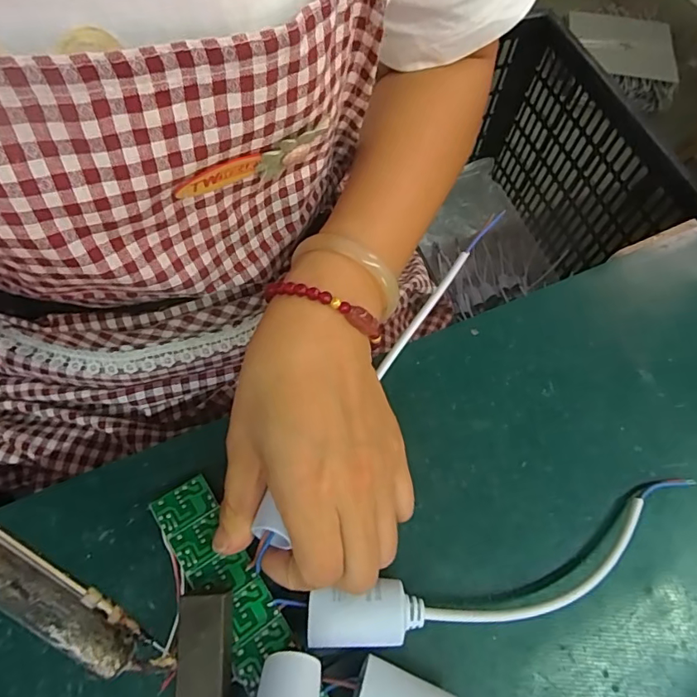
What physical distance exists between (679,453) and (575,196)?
81.9cm

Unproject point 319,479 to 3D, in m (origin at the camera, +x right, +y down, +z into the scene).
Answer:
(-0.011, 0.052, 0.194)

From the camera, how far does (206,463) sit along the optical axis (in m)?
0.260

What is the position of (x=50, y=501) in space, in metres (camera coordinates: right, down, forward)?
(-0.150, 0.076, 0.246)

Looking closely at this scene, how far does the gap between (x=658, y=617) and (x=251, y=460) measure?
0.703 ft

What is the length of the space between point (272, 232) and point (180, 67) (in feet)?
0.397

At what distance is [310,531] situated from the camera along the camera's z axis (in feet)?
0.644

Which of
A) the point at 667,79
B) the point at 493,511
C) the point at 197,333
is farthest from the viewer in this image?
the point at 667,79

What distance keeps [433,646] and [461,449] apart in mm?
95

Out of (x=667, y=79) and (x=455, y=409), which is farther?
(x=667, y=79)

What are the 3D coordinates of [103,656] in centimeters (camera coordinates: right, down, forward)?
(-7.9, 9.9, 16.0)

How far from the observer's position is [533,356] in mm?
289

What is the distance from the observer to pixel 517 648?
23.7cm

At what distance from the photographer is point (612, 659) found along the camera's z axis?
237mm

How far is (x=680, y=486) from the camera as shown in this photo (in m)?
0.265

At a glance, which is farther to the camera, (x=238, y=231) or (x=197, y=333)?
(x=197, y=333)

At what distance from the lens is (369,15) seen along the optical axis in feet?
0.686

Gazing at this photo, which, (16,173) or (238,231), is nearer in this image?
(16,173)

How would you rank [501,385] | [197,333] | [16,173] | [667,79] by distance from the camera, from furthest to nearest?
[667,79], [197,333], [501,385], [16,173]

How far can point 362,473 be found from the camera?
0.204 metres

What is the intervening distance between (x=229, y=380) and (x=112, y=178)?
19.6 cm

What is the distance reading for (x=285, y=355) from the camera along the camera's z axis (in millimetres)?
211

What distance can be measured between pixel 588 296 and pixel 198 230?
0.766 feet
